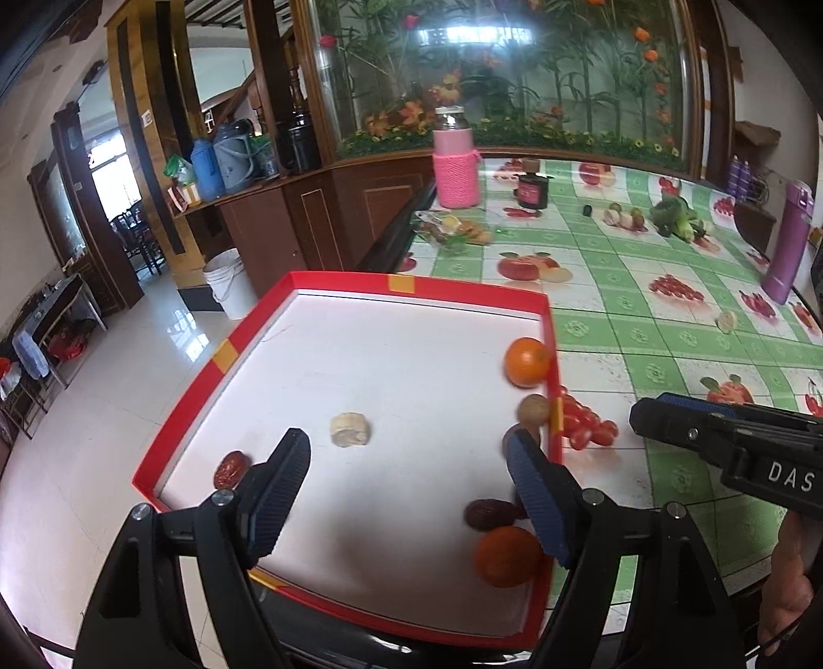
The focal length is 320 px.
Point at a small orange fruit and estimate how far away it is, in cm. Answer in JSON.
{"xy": [527, 361], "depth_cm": 20.3}
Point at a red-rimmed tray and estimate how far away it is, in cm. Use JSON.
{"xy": [375, 547], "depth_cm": 14.7}
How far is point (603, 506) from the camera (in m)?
0.065
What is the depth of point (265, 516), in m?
0.071
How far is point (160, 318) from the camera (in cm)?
200.4
